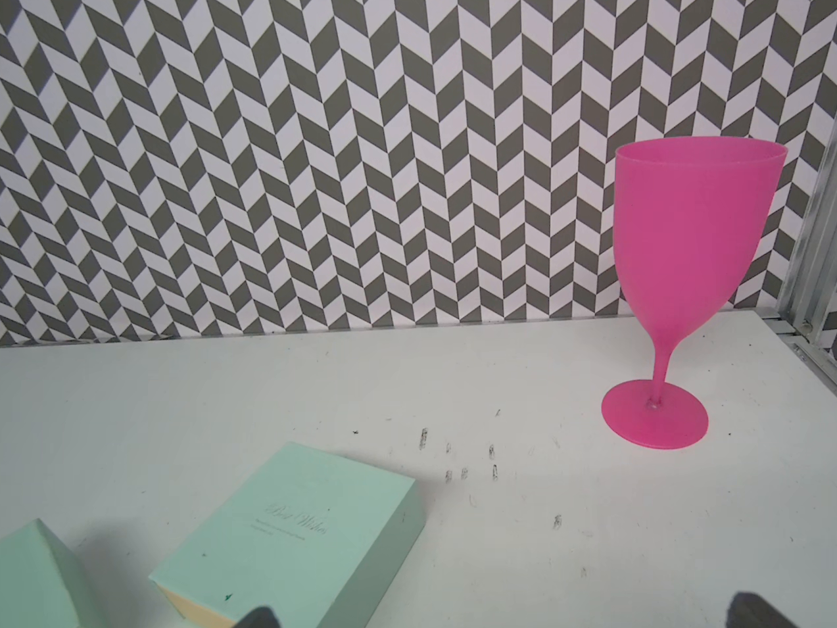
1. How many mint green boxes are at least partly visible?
Two.
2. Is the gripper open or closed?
The gripper appears to be open, as its two dark fingertips are far apart at the bottom edge.
3. Please state the horizontal and vertical adjustment that aligns the gripper's axis with the pink goblet at (693, 247).
0.120 m to the right; 0.034 m up
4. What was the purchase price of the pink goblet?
Cannot be determined from the photo.
